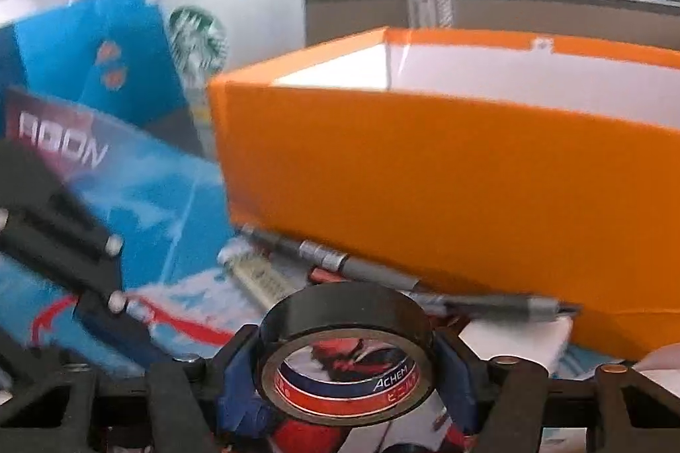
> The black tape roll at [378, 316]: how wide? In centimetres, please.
Around 4.5 centimetres
